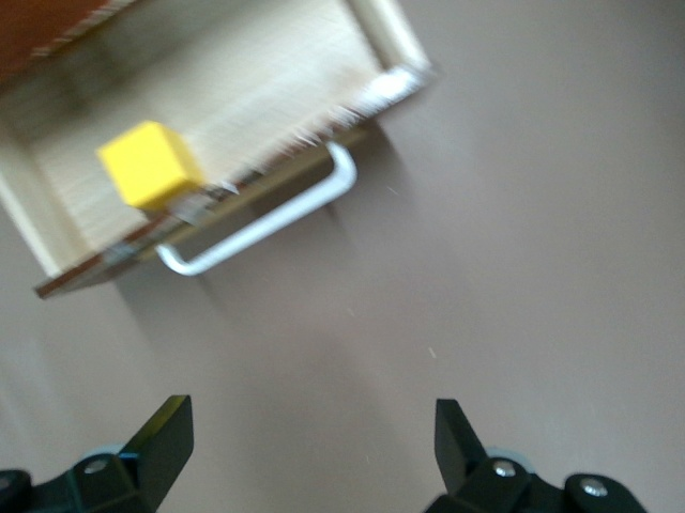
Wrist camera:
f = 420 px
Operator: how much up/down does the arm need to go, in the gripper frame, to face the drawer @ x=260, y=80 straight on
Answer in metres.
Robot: 0.184 up
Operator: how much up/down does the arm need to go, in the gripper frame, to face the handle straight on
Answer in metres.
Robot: 0.099 up
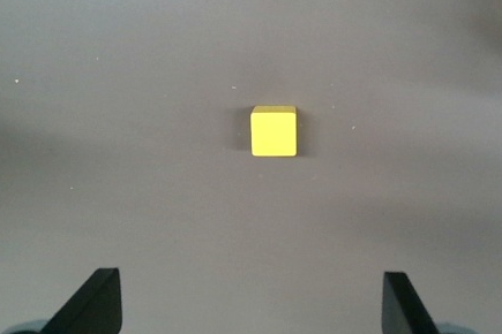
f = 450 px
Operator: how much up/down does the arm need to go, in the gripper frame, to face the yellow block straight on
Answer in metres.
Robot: 0.021 up
